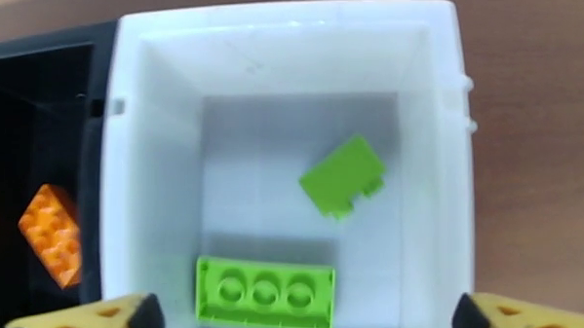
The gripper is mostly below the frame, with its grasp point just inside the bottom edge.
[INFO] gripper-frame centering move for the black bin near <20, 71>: left 14 centimeters; up 3 centimeters
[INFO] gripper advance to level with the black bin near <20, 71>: 9 centimeters
